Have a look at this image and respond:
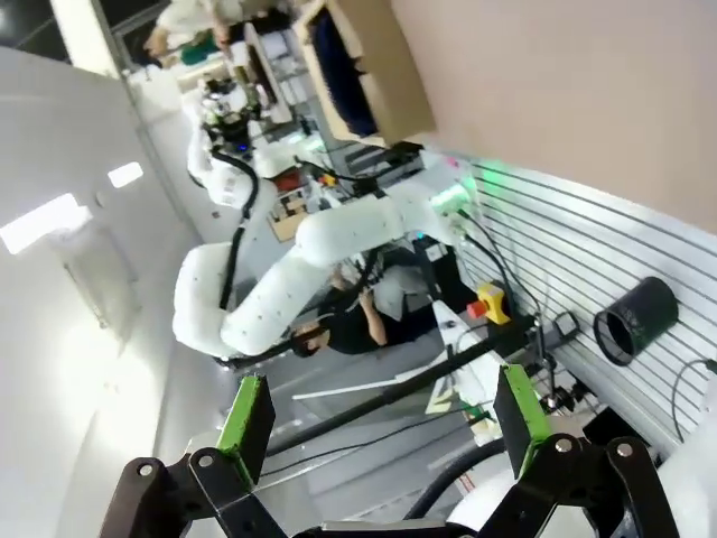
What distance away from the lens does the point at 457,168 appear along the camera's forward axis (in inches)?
33.55

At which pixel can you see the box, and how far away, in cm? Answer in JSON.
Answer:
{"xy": [387, 83], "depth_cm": 51.9}

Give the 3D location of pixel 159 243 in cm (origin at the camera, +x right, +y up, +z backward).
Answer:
(-221.3, 39.0, -419.0)

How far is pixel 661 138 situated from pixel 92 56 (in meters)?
6.218

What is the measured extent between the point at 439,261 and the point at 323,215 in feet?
5.091

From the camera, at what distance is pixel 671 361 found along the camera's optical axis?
1.457 ft

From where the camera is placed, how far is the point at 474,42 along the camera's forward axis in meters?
0.369

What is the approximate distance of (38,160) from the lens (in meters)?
2.237

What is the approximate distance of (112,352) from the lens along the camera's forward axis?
8.011ft

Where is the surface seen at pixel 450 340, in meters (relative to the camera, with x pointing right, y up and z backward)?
(0.265, -0.175, -1.142)

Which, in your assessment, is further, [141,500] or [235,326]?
[235,326]

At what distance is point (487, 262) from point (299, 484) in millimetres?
3417

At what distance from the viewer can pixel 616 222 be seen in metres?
0.475

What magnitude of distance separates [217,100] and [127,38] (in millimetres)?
5551

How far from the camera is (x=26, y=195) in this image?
199.4cm

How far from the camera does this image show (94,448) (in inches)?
71.31

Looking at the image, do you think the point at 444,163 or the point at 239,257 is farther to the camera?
the point at 239,257

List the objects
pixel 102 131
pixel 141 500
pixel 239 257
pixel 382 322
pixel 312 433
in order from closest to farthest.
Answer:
pixel 141 500 < pixel 312 433 < pixel 239 257 < pixel 382 322 < pixel 102 131
